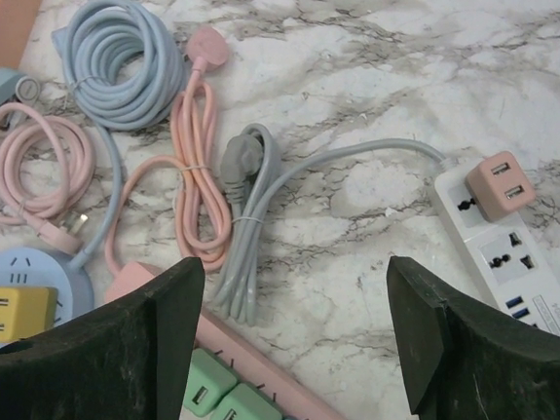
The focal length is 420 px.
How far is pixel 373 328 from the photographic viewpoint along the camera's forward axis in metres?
0.343

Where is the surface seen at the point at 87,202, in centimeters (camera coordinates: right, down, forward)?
(-18.0, -0.7, 41.1)

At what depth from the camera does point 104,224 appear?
382 mm

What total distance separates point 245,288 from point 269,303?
42mm

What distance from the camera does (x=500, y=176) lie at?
0.274 metres

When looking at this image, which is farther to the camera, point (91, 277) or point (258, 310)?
point (91, 277)

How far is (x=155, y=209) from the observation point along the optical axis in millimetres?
399

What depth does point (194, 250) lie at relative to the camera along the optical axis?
0.370m

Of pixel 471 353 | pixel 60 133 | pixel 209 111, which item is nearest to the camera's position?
pixel 471 353

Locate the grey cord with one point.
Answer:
(242, 221)

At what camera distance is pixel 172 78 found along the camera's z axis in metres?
0.389

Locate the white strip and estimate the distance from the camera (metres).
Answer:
[523,270], 0.302 metres

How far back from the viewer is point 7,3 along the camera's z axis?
0.433 meters

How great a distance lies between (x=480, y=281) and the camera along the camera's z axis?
0.315 metres

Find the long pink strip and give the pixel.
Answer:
(280,380)

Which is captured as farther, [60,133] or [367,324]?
[60,133]

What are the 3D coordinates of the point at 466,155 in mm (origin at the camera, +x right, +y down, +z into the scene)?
(162, -48, 355)

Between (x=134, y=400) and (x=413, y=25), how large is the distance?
39.6cm

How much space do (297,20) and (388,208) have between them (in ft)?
0.667

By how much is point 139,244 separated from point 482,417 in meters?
0.364
